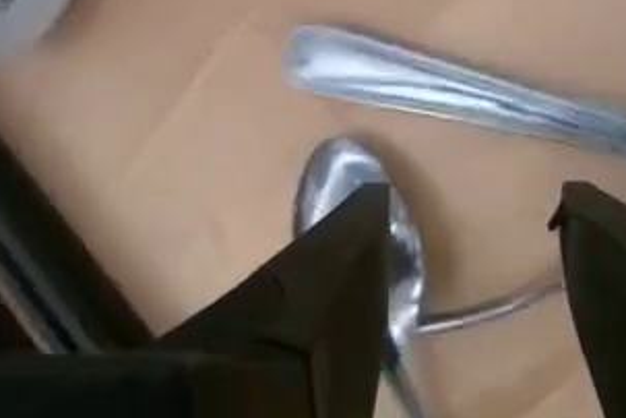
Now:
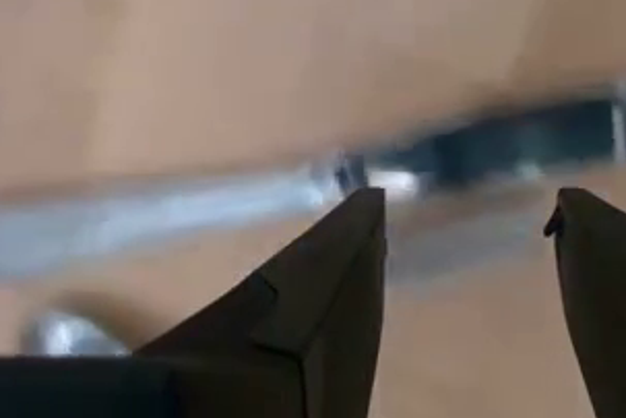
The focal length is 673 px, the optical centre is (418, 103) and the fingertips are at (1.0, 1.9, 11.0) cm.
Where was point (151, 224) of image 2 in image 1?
[465, 106]
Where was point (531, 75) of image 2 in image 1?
out of view
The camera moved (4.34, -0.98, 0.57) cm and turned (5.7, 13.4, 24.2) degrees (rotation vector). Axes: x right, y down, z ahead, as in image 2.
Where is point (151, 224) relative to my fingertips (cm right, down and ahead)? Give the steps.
In image 1: (465, 106)
Lens distortion: small
Corrected for the turn = (465, 106) rotated by (-5.7, -13.4, -24.2) degrees = (322, 185)
Shift in x = 322 - 151 = 171 px
Pixels from centre = 322 - 418 = -96 px
Depth = (focal length · move right - pixels from centre · move ahead) / shift = (673 · 4.34 - (-96) · 0.57) / 171 = (2920.82 - (-54.72)) / 171 = 2975.54 / 171 = 17.4 cm
Right of the camera = (x - centre x) · depth / focal length = (151 - 418) · 17.4 / 673 = -6.9 cm
Down from the camera = (y - centre y) · depth / focal length = (224 - 103) · 17.4 / 673 = 3.1 cm
Offset = (right, down, depth) - fingertips = (-6.9, 3.1, 17.4) - (1.0, 1.9, 11.0) = (-7.9, 1.2, 6.4) cm
Between the fingers? no
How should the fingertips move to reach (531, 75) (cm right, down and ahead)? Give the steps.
In image 1: out of view, so can't triangulate
Depth by eye ≈ 15.4 cm
Right of the camera = (x - centre x) · depth / focal length = (531 - 418) · 15.4 / 673 = 2.6 cm
Down from the camera = (y - centre y) · depth / focal length = (75 - 103) · 15.4 / 673 = -0.6 cm
Offset = (right, down, depth) - fingertips = (2.6, -0.6, 15.4) - (1.0, 1.9, 11.0) = (1.6, -2.5, 4.4) cm
Between the fingers? no
